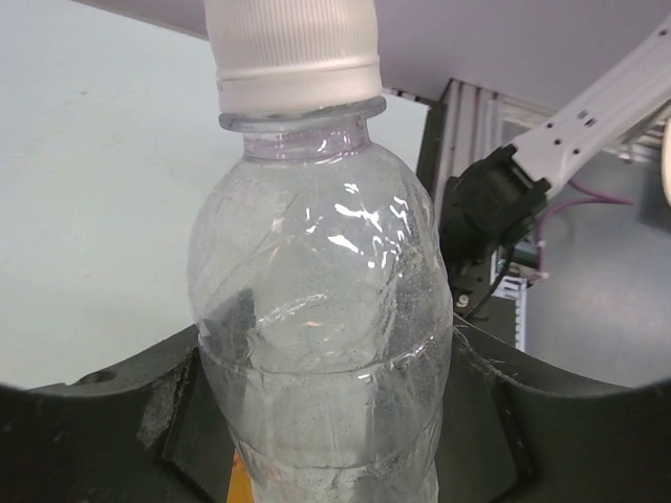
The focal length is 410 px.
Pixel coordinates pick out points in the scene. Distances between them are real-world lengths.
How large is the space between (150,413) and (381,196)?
0.187 ft

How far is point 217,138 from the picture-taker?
1.791ft

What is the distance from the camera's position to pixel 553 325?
0.489 metres

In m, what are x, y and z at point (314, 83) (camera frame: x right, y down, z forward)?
(-0.004, -0.030, 0.071)

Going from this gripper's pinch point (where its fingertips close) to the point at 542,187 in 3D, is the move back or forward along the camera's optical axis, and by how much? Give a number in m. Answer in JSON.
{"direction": "forward", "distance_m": 0.224}

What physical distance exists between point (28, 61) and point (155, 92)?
17.5 centimetres

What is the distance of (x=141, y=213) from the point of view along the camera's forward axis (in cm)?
47.5

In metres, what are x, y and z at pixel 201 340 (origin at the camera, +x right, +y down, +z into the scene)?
(-0.030, 0.019, 0.088)

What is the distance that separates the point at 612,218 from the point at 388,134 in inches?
13.67

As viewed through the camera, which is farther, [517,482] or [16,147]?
[16,147]

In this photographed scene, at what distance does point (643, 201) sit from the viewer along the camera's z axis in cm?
61.4

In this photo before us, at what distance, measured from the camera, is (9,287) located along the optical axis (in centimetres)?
41.3

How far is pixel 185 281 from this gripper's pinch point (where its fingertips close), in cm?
34.1

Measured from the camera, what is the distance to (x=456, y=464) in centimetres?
10.0

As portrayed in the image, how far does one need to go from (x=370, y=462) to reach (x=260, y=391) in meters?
0.032

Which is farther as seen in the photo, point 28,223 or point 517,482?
point 28,223

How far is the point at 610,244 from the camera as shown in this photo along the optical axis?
0.564 m

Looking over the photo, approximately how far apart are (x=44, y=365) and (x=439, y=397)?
1.387ft

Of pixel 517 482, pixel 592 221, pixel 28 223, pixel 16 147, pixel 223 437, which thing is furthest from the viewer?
pixel 592 221

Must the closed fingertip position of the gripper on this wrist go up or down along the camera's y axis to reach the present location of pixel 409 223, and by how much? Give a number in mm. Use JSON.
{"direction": "up", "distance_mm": 24}

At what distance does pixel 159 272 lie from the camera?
17.54 inches

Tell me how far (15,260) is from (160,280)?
0.495 ft

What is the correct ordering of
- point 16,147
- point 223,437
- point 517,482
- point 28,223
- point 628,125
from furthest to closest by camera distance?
point 16,147 → point 28,223 → point 628,125 → point 223,437 → point 517,482

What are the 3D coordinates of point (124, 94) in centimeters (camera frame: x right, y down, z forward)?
(-29.5, -21.9, 55.7)

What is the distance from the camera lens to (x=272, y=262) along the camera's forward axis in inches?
2.95

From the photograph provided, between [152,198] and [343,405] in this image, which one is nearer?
[343,405]

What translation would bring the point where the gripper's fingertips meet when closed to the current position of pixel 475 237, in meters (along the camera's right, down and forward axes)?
(0.151, -0.037, 0.298)
